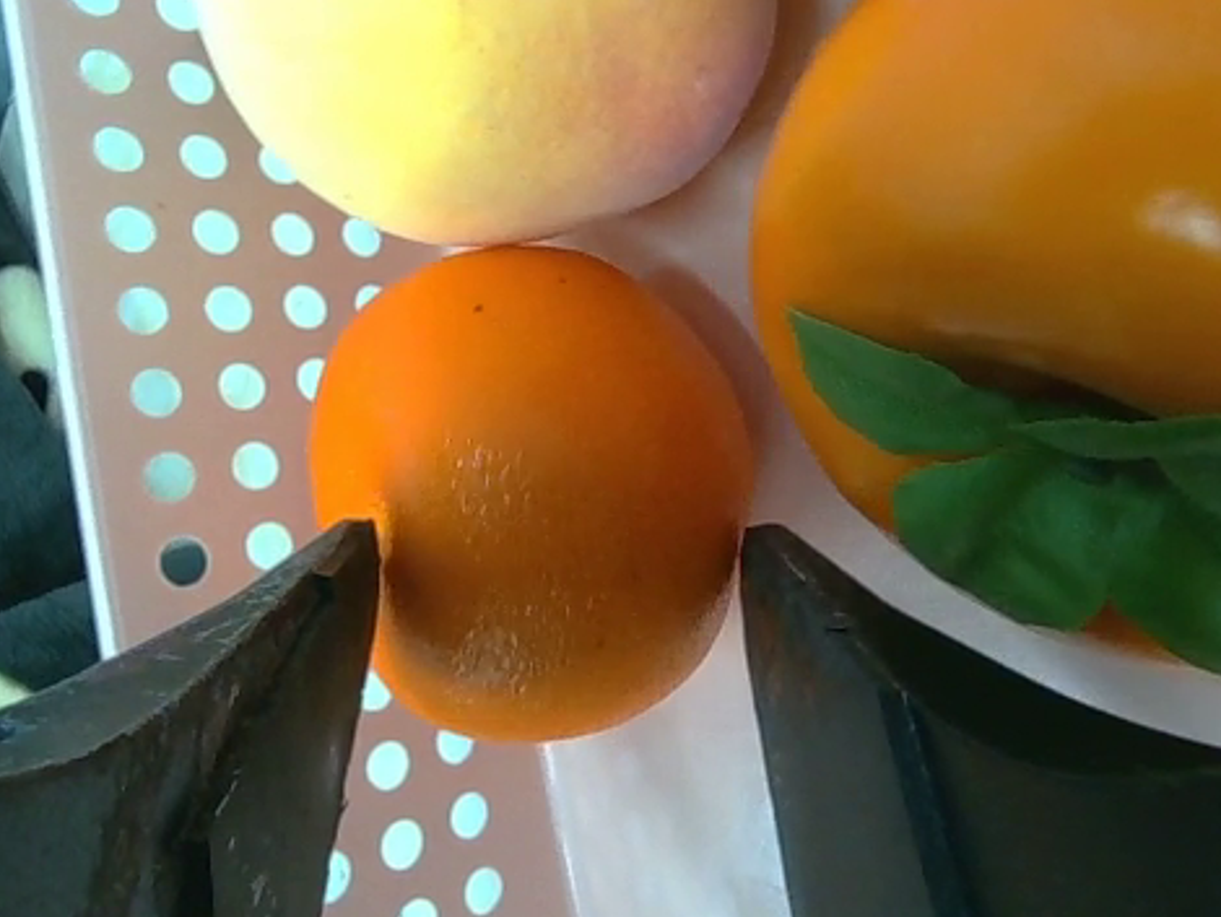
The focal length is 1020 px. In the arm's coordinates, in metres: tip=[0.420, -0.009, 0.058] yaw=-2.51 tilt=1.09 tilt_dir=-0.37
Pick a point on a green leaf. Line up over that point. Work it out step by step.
Green leaf: at (1011, 526)
Going straight down, the gripper lands at: (561, 554)
Gap right in the picture ≈ 0.070 m
Gap up in the picture ≈ 0.012 m
Picture right, in the arm's axes = (cos(yaw), sin(yaw)) = (cos(-2.51), sin(-2.51)) = (-0.807, -0.590)
Picture up, in the arm's axes = (-sin(yaw), cos(yaw)) = (0.590, -0.807)
Move = gap right × picture right + gap up × picture up = 0.070 × (-0.807, -0.590) + 0.012 × (0.590, -0.807) = (-0.049, -0.051) m
Goal = tip + move = (0.420, -0.009) + (-0.049, -0.051) = (0.371, -0.060) m
Length of the move = √((-0.049)² + (-0.051)²) = 0.071 m
Lined up before the move (within 0.02 m)? 0.071 ≥ 0.02, so no
